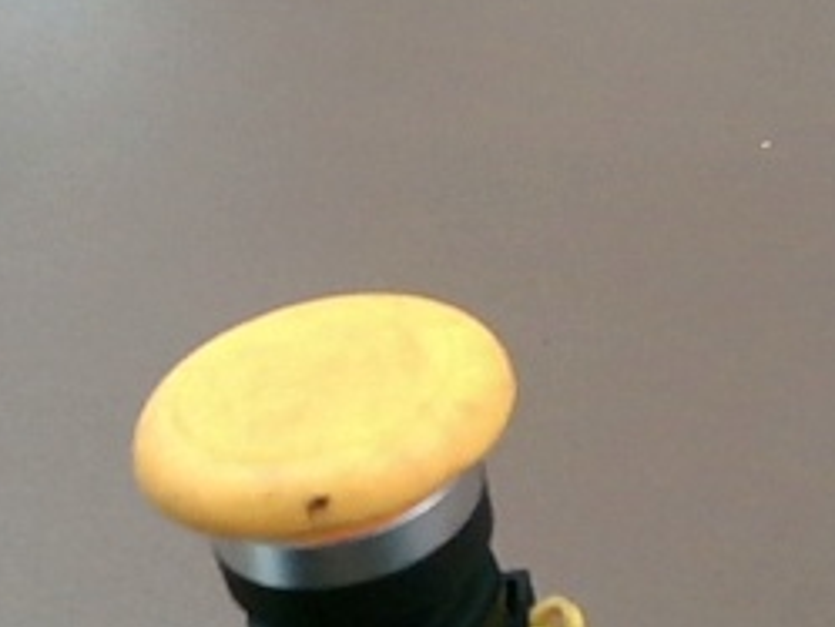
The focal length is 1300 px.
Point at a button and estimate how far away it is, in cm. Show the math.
Position in the image: (320, 424)
Edge pixels: (136, 469), (513, 374)
Size in the image = √((513 − 136)² + (469 − 374)²) = 389 px
Physical size ≈ 3.8 cm
Distance = focal length × physical size ÷ size in the image = 1300 × 3.8 ÷ 389 = 12.7 cm
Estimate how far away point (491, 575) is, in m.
0.14
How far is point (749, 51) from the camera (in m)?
0.41
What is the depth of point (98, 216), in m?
0.36
